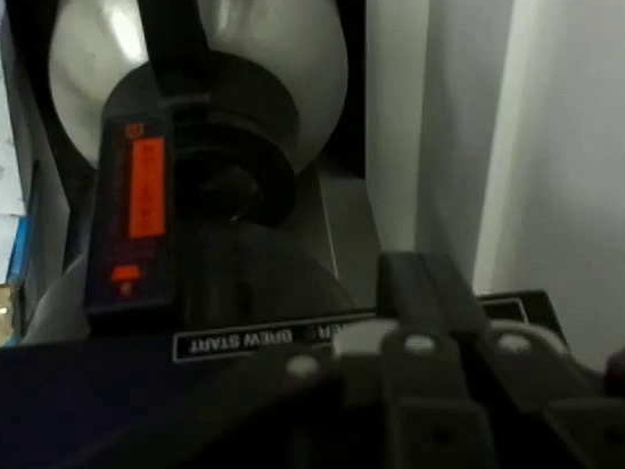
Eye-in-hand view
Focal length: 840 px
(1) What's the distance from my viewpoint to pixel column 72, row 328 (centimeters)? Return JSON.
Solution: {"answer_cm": 24.8}
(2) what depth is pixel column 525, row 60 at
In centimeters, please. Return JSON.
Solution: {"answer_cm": 40.5}
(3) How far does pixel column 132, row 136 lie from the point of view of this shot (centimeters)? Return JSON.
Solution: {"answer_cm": 26.2}
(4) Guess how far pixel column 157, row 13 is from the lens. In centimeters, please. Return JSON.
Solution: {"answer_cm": 34.1}
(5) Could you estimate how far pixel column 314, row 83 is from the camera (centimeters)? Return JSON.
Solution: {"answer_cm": 44.2}
